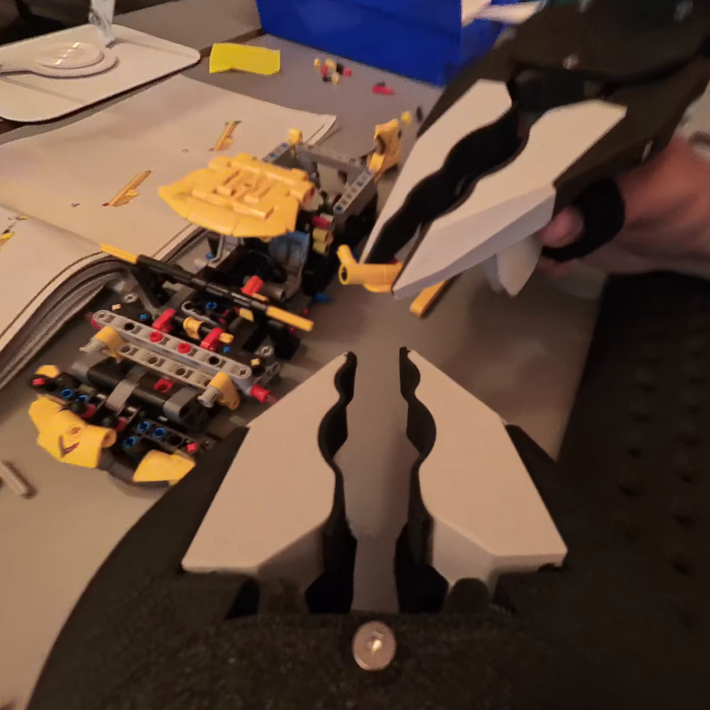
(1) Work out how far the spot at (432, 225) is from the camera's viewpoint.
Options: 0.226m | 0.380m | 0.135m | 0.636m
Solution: 0.135m
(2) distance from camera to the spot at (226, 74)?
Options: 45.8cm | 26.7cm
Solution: 45.8cm
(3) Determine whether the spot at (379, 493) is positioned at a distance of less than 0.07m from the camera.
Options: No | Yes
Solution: No
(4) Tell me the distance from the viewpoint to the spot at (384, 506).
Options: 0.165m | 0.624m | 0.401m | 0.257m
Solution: 0.165m
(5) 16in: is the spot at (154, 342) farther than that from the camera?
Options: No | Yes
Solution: No
